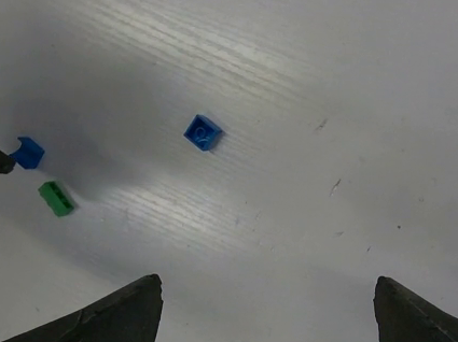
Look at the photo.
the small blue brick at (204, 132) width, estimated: 1.9 cm
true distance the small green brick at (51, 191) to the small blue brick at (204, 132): 12.0 cm
